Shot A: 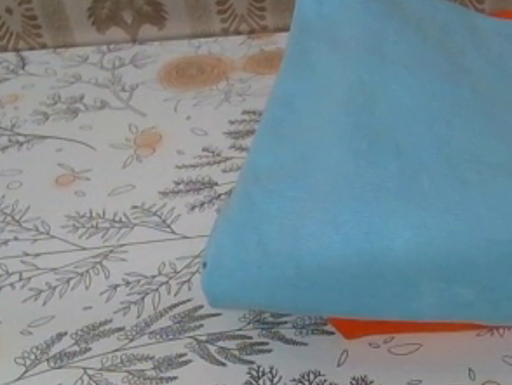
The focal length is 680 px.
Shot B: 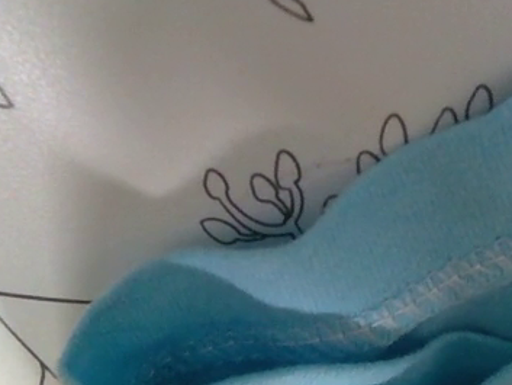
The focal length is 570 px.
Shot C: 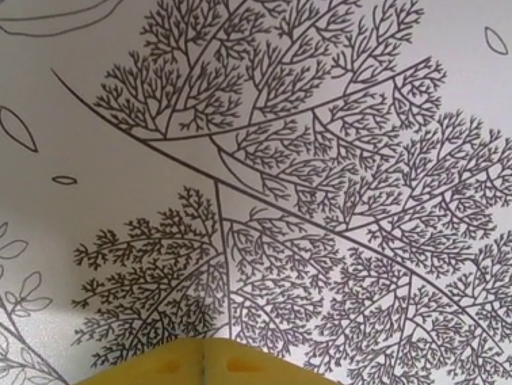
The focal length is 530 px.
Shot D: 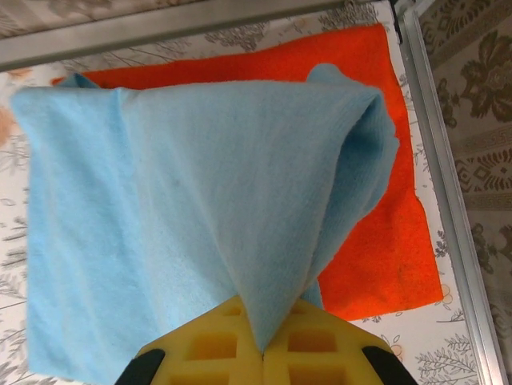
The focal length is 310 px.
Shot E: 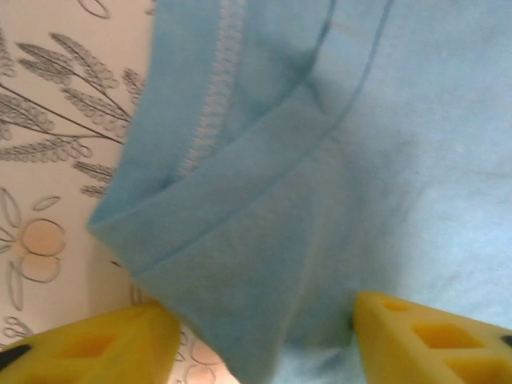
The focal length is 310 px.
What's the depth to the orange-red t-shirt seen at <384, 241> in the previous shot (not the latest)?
8.8 inches
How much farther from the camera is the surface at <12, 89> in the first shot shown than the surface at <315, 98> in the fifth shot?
11.9 inches
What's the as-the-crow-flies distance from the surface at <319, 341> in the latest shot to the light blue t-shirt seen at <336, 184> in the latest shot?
1.9 inches
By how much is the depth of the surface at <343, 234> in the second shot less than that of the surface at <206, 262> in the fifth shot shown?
0.9 inches
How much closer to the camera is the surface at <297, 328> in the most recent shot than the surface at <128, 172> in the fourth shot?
4.2 inches
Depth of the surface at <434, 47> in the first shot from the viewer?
11.3 inches
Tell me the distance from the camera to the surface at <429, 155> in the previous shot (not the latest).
11.4 inches
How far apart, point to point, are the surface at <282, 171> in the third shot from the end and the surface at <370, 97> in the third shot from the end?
0.8 inches
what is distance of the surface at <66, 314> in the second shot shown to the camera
2.9 inches
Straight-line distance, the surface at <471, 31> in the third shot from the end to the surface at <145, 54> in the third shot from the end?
2.4 inches
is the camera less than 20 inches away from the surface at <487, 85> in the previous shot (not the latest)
Yep
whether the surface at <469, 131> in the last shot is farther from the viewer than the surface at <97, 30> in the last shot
Yep
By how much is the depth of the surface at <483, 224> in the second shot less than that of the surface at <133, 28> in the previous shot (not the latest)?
7.7 inches
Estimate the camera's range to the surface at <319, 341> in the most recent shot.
3.8 inches
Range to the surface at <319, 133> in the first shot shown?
10.0 inches
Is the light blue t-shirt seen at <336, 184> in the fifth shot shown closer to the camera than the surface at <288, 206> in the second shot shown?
Nope
